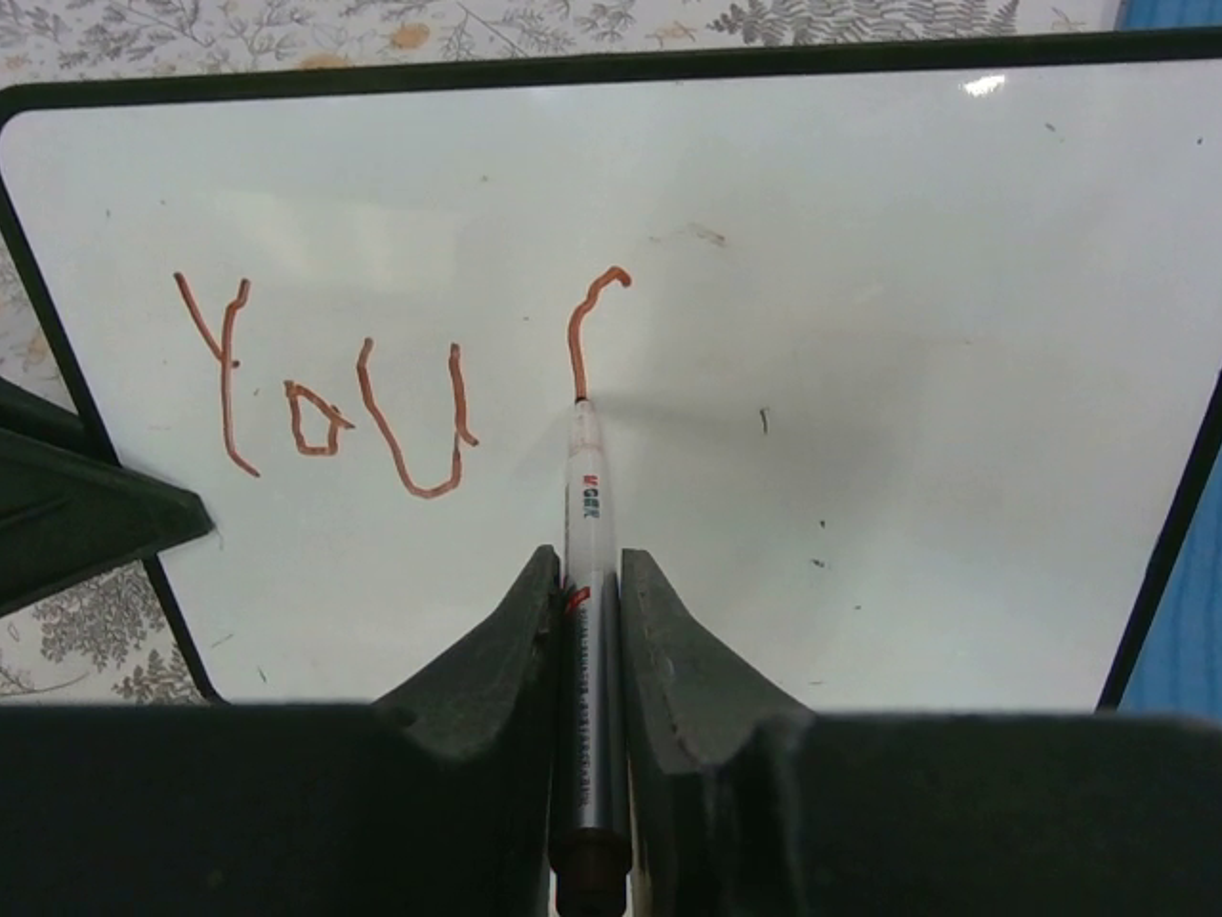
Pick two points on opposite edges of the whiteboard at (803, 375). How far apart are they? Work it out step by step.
Real size ≈ 28.4 cm
Edges: (67, 375), (1217, 375)
Size in pixels = 1217 - 67 = 1150 px
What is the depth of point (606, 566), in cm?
13.8
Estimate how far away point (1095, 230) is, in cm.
16.5
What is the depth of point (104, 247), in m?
0.20
